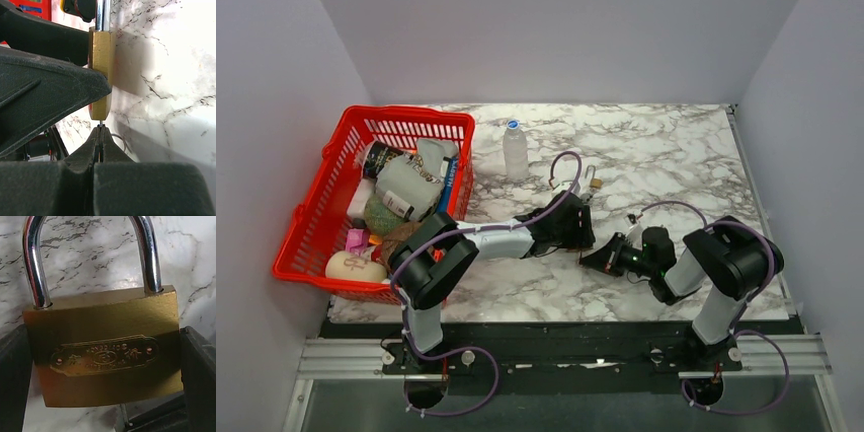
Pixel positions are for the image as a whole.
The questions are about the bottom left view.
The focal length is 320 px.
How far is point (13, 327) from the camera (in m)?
0.15
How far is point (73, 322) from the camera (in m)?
0.13
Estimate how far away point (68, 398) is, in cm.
14.6
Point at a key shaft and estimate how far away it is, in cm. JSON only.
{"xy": [125, 417], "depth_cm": 16.9}
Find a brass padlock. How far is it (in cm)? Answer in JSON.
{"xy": [101, 355], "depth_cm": 13.9}
